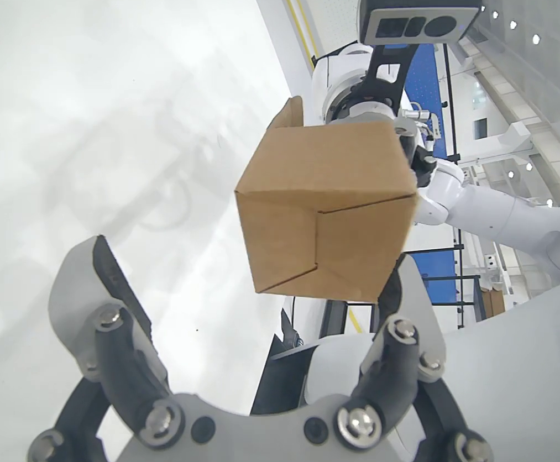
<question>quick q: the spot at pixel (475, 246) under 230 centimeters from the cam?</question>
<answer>no</answer>
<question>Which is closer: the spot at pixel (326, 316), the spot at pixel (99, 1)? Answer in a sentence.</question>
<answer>For the spot at pixel (326, 316) versus the spot at pixel (99, 1), closer to the camera is the spot at pixel (99, 1).</answer>
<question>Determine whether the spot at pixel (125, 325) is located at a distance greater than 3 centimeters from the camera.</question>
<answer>yes</answer>
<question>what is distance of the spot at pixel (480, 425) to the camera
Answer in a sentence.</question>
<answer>The depth at the spot at pixel (480, 425) is 34.1 centimeters.</answer>
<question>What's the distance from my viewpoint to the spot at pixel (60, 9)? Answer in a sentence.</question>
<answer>The estimated depth of the spot at pixel (60, 9) from the camera is 20.6 centimeters.</answer>
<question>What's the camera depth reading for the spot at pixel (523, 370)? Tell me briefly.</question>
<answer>The spot at pixel (523, 370) sits 32.9 centimeters from the camera.</answer>
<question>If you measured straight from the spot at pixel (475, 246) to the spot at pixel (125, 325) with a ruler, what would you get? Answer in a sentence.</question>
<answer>The segment joining the spot at pixel (475, 246) and the spot at pixel (125, 325) has a length of 467.2 centimeters.</answer>
